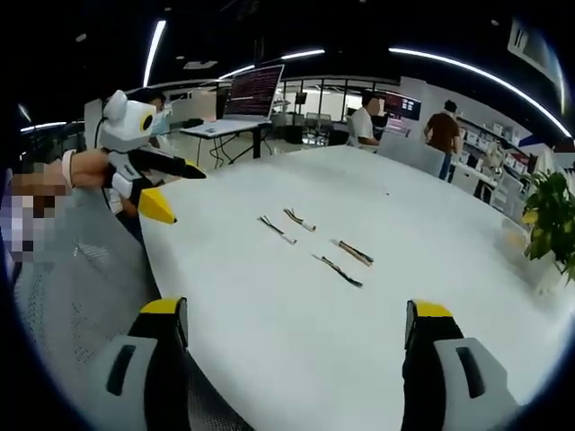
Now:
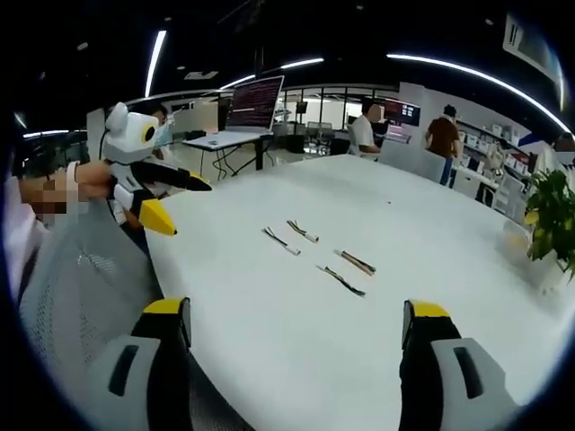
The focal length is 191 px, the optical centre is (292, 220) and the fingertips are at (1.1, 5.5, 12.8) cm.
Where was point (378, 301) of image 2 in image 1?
[376, 292]
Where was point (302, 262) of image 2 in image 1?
[298, 251]
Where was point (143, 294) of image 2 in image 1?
[137, 283]
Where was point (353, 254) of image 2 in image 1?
[351, 244]
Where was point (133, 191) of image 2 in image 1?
[132, 180]
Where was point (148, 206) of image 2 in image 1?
[148, 194]
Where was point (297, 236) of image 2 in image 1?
[294, 225]
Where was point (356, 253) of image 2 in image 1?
[353, 243]
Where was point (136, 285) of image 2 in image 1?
[130, 275]
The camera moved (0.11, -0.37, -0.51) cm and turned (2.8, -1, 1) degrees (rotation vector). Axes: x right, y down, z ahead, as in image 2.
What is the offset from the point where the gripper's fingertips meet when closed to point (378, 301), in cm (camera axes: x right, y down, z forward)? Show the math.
In image 1: (376, 292)
Lens distortion: too large to triangulate
Depth ≈ 24.1 cm
Right of the camera ≈ 12.6 cm
Down from the camera ≈ 11.9 cm
Offset = (right, down, depth) - fingertips = (12.6, 11.9, 24.1) - (1.1, 5.5, 12.8) = (11.5, 6.4, 11.3) cm
Between the fingers? no
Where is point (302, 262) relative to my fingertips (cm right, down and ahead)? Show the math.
In image 1: (298, 251)
Lens distortion: small
Without the rotation = (298, 251) rotated by (-2.8, 1, -1) degrees = (302, 261)
Shift in y = 261 - 262 = -1 px, too small to triangulate
Depth ≈ 31.3 cm
Right of the camera ≈ 1.6 cm
Down from the camera ≈ 7.1 cm
Offset = (right, down, depth) - fingertips = (1.6, 7.1, 31.3) - (1.1, 5.5, 12.8) = (0.5, 1.6, 18.5) cm
Between the fingers? no
